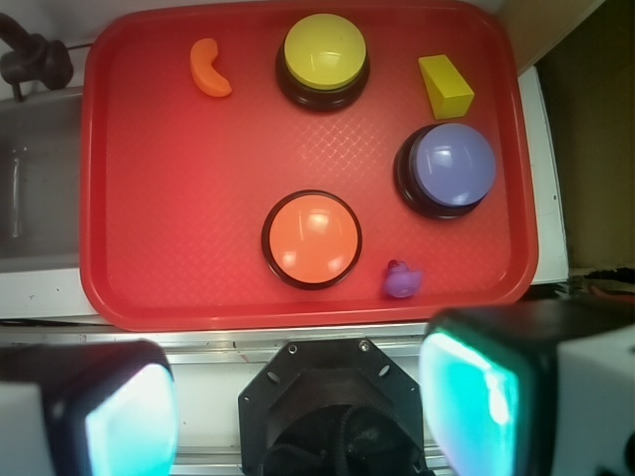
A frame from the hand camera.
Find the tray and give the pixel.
(159, 198)
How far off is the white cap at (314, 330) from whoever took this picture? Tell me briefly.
I can't find the white cap in this picture.
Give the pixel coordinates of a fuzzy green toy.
This image doesn't seem to have a fuzzy green toy in it.
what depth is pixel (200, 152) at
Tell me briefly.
30.3 centimetres from the camera.
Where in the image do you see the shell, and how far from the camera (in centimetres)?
I don't see the shell anywhere in the frame.
